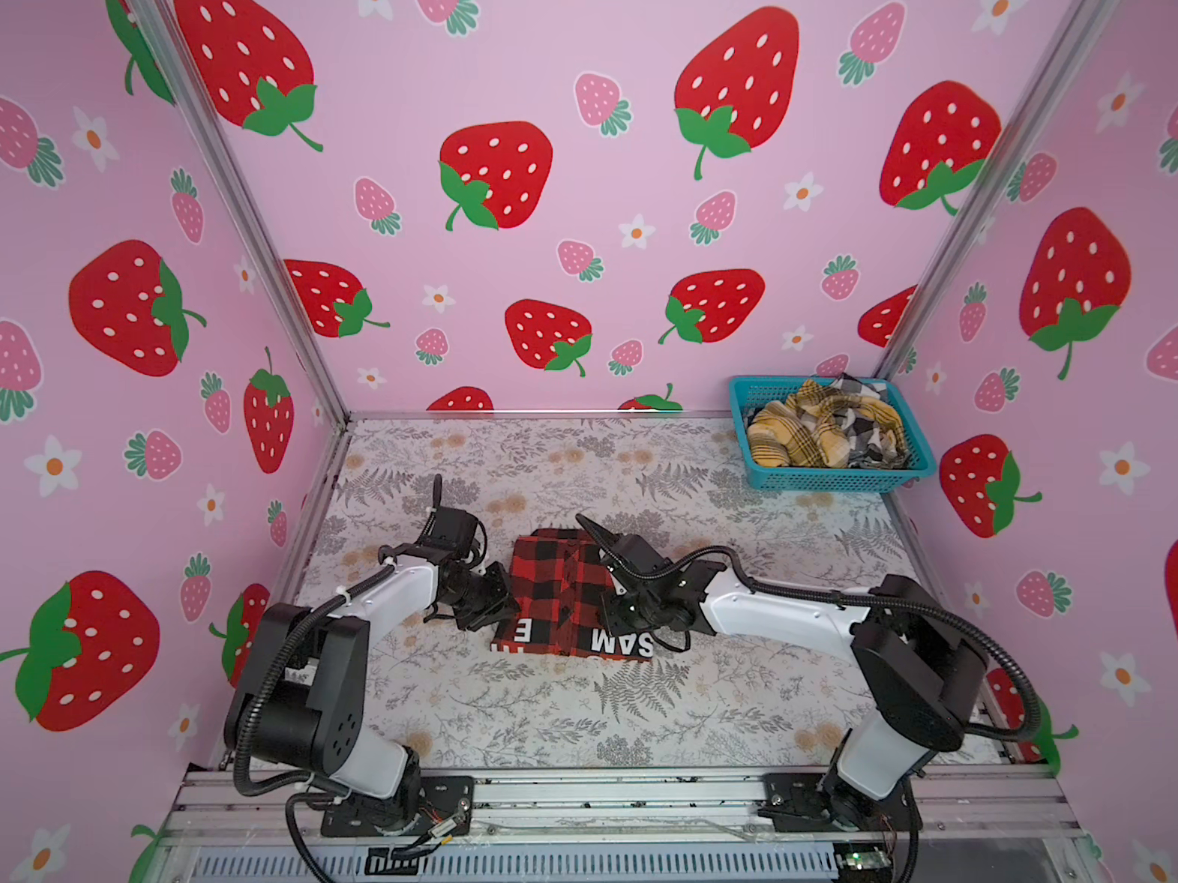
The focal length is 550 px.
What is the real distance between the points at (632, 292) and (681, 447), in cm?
34.2
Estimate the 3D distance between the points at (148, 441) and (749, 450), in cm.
94.2
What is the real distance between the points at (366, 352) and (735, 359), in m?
0.78
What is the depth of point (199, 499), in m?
0.81
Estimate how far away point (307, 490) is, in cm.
115.3
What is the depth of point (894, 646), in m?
0.46
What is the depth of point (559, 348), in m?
1.14
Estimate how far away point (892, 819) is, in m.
0.74
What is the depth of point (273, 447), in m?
1.01
